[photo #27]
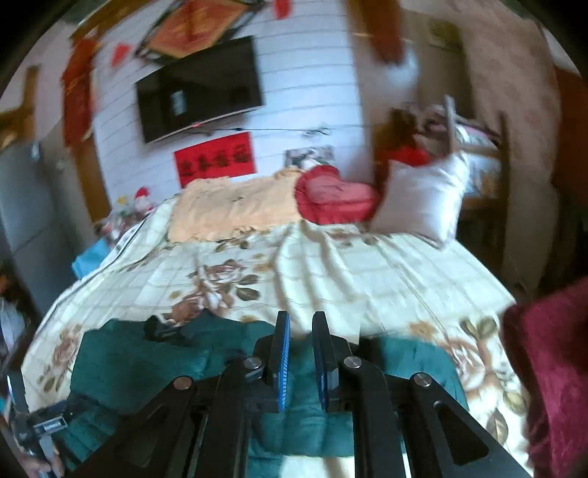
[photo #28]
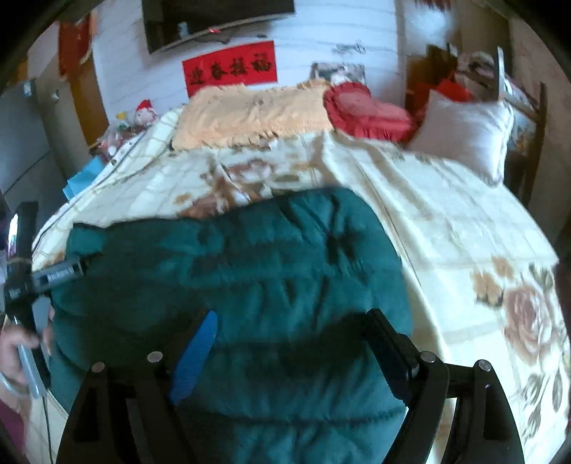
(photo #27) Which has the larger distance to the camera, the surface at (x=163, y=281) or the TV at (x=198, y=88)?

The TV at (x=198, y=88)

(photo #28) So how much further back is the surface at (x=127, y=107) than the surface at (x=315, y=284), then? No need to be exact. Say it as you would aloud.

Seventy-one centimetres

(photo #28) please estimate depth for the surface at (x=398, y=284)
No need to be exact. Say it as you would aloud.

Fourteen centimetres

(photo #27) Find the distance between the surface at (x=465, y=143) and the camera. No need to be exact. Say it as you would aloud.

Sixty centimetres

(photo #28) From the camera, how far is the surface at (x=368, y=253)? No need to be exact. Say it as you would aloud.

Fourteen centimetres

